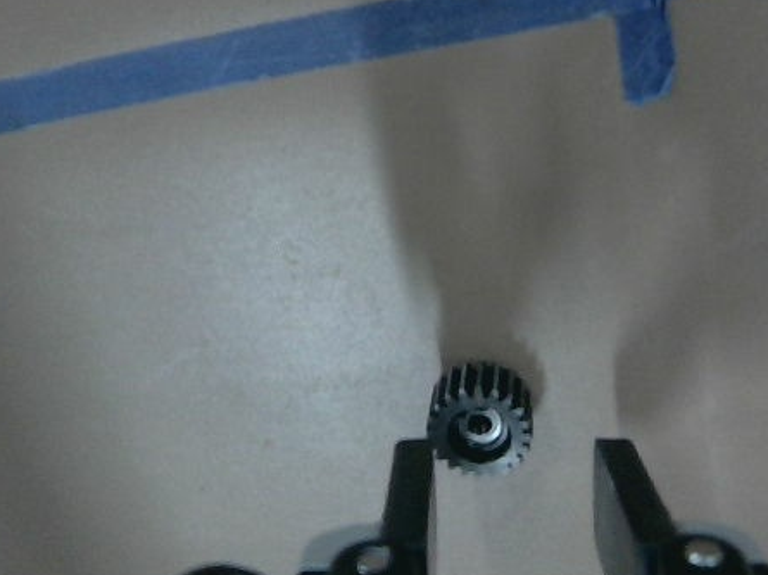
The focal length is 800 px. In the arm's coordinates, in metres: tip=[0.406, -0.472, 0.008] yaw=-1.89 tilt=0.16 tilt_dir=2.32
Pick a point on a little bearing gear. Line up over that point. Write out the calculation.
Little bearing gear: at (478, 415)
Where the gripper would land: (513, 473)
Gap right in the image ≈ -0.007 m
Gap up in the image ≈ 0.012 m
Image right, in the arm's axes = (cos(yaw), sin(yaw)) = (cos(-1.89), sin(-1.89)) = (-0.314, -0.949)
Image up, in the arm's axes = (-sin(yaw), cos(yaw)) = (0.949, -0.314)
Move = gap right · image right + gap up · image up = -0.007 · (-0.314, -0.949) + 0.012 · (0.949, -0.314) = (0.014, 0.003) m
Goal = tip + move = (0.406, -0.472) + (0.014, 0.003) = (0.420, -0.469) m
Distance to move = √(0.014² + 0.003²) = 0.014 m
Lined up before the move (within 0.02 m)? 0.014 < 0.02, so yes
